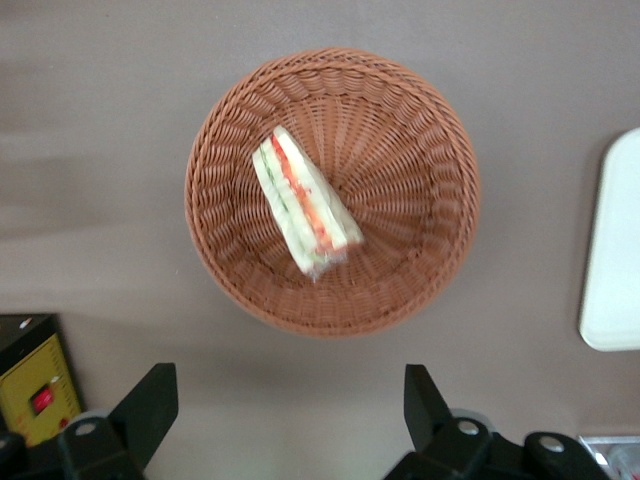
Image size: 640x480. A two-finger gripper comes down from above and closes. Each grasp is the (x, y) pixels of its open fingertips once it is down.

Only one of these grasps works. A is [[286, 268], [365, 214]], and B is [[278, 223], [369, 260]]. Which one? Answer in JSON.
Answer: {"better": "A", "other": "slips"}

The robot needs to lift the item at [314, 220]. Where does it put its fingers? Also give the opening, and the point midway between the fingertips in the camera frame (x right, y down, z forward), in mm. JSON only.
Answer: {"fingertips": [[273, 243], [348, 202]], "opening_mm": 77, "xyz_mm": [-11, -20, 348]}

